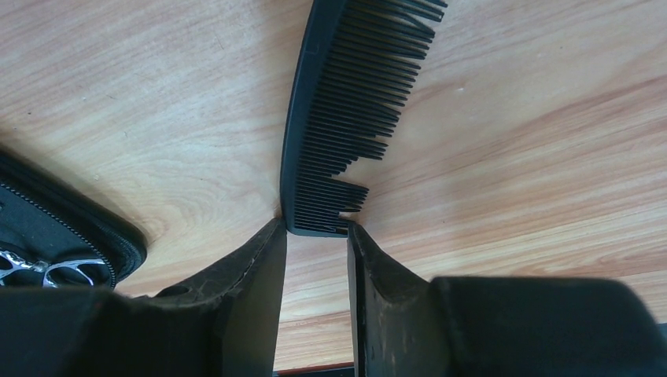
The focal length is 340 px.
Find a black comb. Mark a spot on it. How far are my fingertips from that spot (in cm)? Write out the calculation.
Where the fingertips would meet: at (316, 227), depth ≈ 14.9 cm
Black comb: at (366, 38), depth ≈ 9.7 cm
Forward = object depth - fingertip depth = 9.7 - 14.9 = -5.2 cm
Right of the fingertips ≈ 1.7 cm
Down from the fingertips ≈ -6.1 cm
Total distance = √(forward² + right² + down²) = √((-5.2)² + 1.7² + (-6.1)²) = 8.2 cm
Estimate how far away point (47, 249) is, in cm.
15.5
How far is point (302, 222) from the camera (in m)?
0.144
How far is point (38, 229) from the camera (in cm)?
14.6
